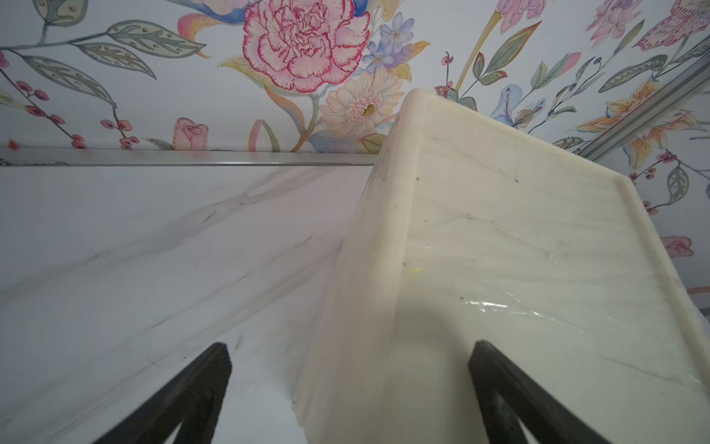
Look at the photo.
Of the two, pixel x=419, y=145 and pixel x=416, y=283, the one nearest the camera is pixel x=416, y=283.
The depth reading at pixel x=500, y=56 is 16 inches.
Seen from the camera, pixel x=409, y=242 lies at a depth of 5 inches.
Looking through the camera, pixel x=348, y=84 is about 15 inches away.
